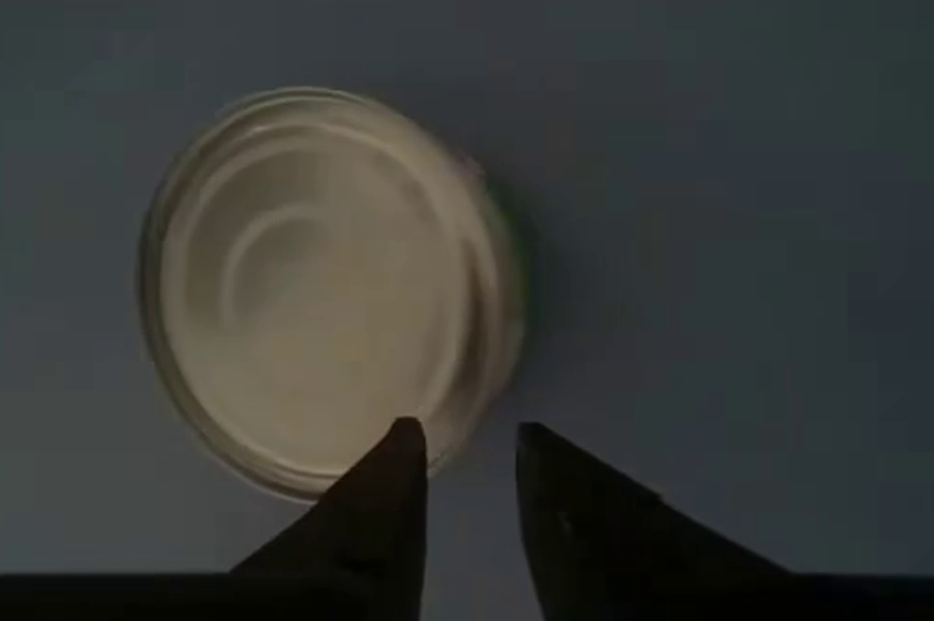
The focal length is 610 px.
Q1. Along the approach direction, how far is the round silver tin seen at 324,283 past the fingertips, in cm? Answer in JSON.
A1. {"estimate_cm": 3.3}

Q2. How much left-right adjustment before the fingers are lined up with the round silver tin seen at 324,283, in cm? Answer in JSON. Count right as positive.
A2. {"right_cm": -3.3}

